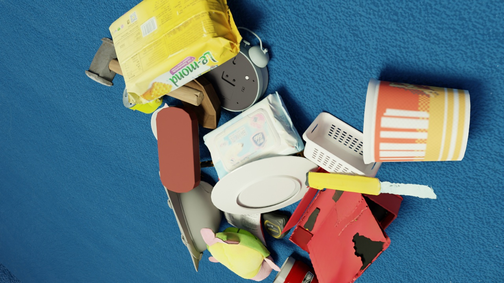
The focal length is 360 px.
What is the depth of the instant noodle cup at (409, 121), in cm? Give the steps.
Edge pixels: (363, 121), (470, 121)
Physical size across the view ≈ 14.8 cm
Apparent size = 470 - 363 = 107 px
Depth = focal length × physical size / apparent size = 360 × 14.8 / 107 = 49.8 cm
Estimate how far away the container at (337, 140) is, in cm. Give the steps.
Edge pixels: (307, 129), (377, 172)
Physical size across the view ≈ 13.8 cm
Apparent size = √((377 - 307)² + (172 - 129)²) = 82 px
Depth = focal length × physical size / apparent size = 360 × 13.8 / 82 = 60.6 cm
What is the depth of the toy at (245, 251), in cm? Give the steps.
Edge pixels: (200, 229), (280, 270)
Physical size across the view ≈ 19.8 cm
Apparent size = √((280 - 200)² + (270 - 229)²) = 90 px
Depth = focal length × physical size / apparent size = 360 × 19.8 / 90 = 79.2 cm
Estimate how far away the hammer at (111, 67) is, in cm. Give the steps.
Edge pixels: (99, 47), (200, 104)
Physical size across the view ≈ 22.8 cm
Apparent size = √((200 - 99)² + (104 - 47)²) = 116 px
Depth = focal length × physical size / apparent size = 360 × 22.8 / 116 = 70.8 cm
